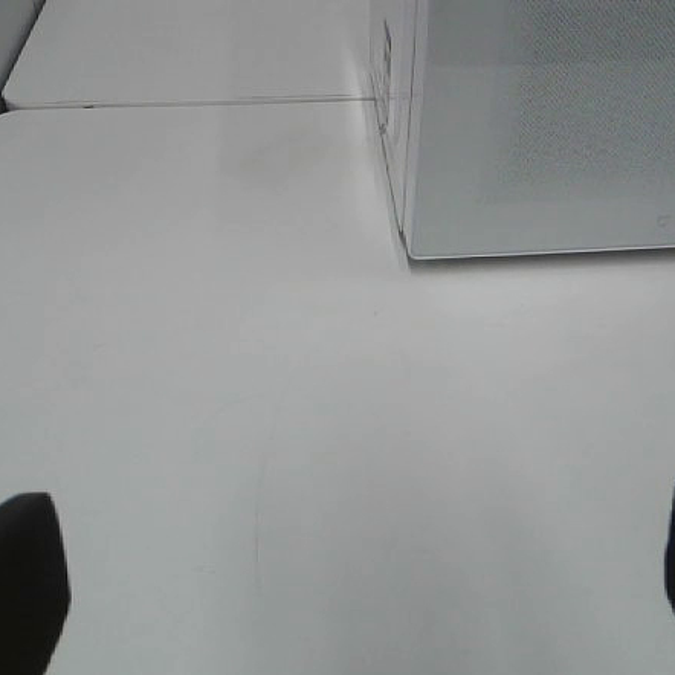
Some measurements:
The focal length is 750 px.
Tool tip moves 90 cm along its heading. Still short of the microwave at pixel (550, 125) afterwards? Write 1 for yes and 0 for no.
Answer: 0
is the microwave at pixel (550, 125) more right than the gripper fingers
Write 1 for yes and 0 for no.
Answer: 1
